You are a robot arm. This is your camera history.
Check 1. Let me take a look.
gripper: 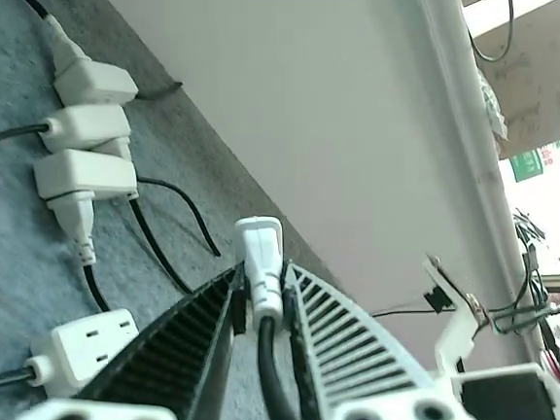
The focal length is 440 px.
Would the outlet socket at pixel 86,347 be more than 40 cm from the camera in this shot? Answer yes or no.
No
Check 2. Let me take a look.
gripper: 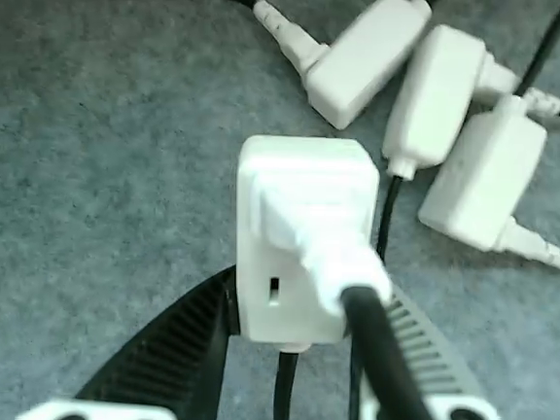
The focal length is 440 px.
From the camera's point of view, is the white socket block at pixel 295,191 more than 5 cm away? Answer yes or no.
Yes
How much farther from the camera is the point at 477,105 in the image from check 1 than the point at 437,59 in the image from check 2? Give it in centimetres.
30.0 cm
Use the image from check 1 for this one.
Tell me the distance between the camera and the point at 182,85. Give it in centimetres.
45.3 cm
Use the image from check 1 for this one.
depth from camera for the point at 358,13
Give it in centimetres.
41.7 cm
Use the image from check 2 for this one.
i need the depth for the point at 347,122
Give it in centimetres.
17.3 cm
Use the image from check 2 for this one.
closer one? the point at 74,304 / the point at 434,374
The point at 434,374
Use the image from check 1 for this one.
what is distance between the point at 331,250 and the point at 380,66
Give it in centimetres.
28.1 cm
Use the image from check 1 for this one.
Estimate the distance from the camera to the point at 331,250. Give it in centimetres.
64.4 cm
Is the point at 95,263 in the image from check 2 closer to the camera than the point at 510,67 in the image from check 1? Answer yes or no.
Yes
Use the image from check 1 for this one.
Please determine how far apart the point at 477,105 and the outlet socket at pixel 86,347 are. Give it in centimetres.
42.3 cm
